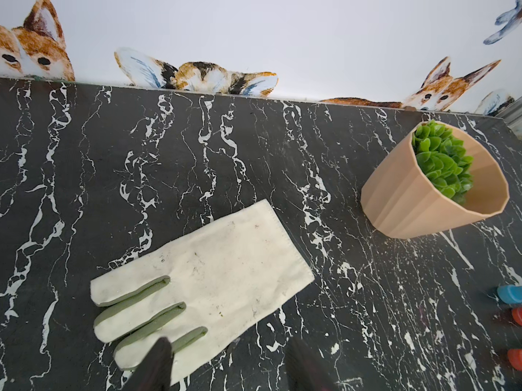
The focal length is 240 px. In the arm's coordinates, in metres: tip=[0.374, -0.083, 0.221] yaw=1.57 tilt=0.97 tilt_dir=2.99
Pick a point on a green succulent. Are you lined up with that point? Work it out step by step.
Green succulent: pixel (443, 163)
Spot straight below the gripper: (194, 351)
Offset right in the image ~ 0.283 m
Offset up in the image ~ 0.189 m
Image right, in the arm's axes = (cos(yaw), sin(yaw)) = (cos(1.57), sin(1.57)) = (0.001, 1.000)
Image up, in the arm's axes = (-sin(yaw), cos(yaw)) = (-1.000, 0.001)
Move = offset right * image right + offset up * image up = 0.283 * (0.001, 1.000) + 0.189 * (-1.000, 0.001) = (-0.189, 0.283) m
Target = tip + move = (0.374, -0.083) + (-0.189, 0.283) = (0.185, 0.200) m
Length of the move = sqrt((-0.189)**2 + 0.283**2) = 0.340 m
Lined up (within 0.02 m)? 0.340 >= 0.02, so no
